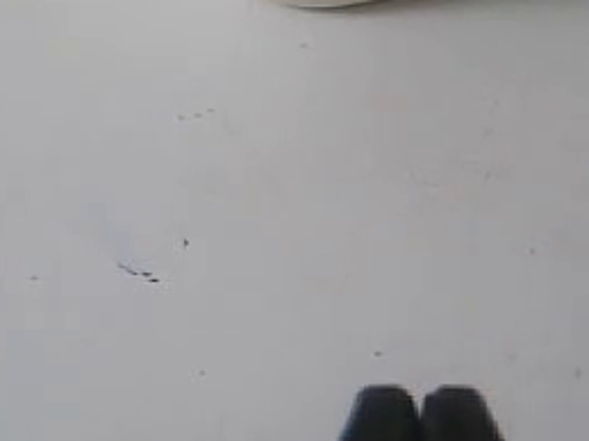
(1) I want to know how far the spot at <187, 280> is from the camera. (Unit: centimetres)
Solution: 32.3 cm.
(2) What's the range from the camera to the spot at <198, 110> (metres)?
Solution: 0.380 m.
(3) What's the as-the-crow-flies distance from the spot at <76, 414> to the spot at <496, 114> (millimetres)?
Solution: 163 mm.
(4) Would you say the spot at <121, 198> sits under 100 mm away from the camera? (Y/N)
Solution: N.
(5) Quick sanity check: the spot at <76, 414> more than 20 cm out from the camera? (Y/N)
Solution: Y.
